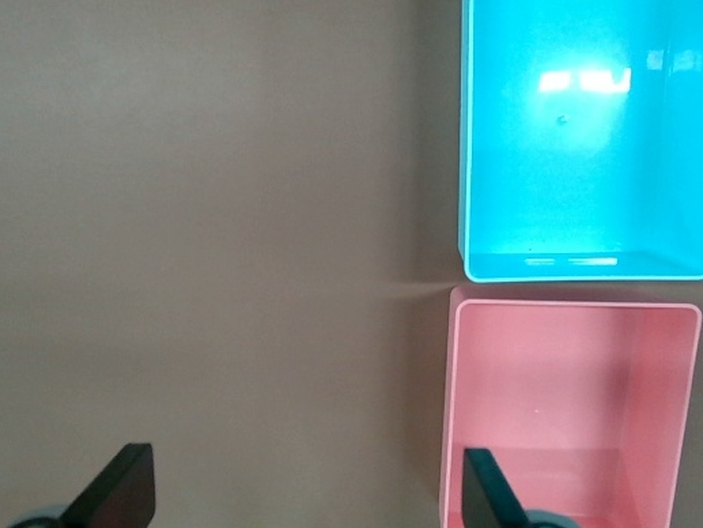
How far away from the viewer does the bins at pixel (562, 415) sit? Report lengths in inches.
Answer: 25.2 in
For this image, is the camera closer to the surface at (18, 346) or not, when compared with the surface at (484, 489)? Write 1 for yes and 0 for no.
Answer: 0
How far into the scene is the surface at (132, 184), counting from the camera? Report lengths in inches.
Answer: 24.0 in
From where this photo was taken, how far away is the surface at (638, 343)? Report lengths in inches.
Answer: 24.2 in
